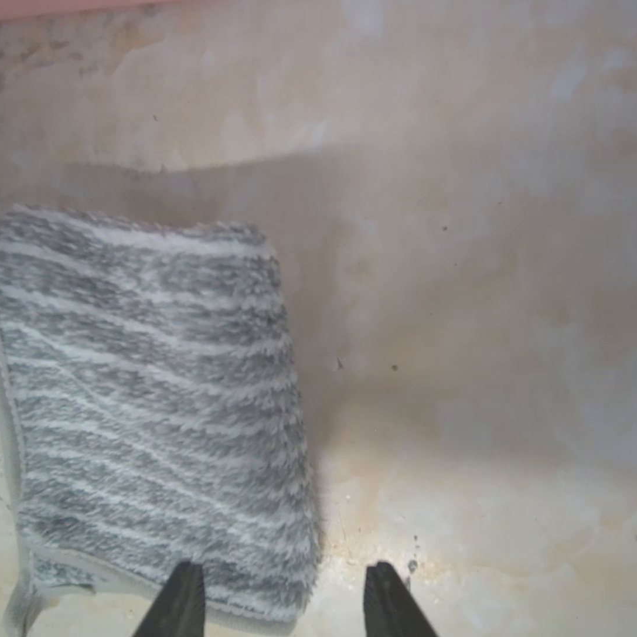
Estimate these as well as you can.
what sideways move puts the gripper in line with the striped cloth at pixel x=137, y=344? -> Left by 5.1 centimetres.
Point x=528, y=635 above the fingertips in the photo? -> No.
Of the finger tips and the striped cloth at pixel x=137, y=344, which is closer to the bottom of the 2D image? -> The finger tips.
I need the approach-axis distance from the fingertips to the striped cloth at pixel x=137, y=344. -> 4.5 centimetres.
